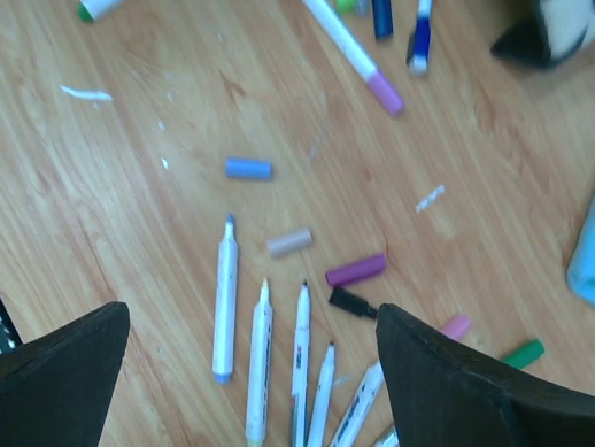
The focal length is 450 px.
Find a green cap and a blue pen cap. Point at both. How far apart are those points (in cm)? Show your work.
Green cap: at (530, 352), depth ≈ 30.8 cm
Blue pen cap: at (254, 169), depth ≈ 29.9 cm
Difference in the image plane ≈ 22.8 cm
Depth difference = 30.8 − 29.9 = 0.9 cm
Distance = √(difference in the image plane² + depth difference²) = √(22.8² + 0.9²) = 22.8 cm
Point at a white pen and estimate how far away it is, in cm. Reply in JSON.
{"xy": [317, 424], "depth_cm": 29.8}
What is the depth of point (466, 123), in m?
0.321
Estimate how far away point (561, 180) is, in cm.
32.5
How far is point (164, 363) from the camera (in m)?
0.300
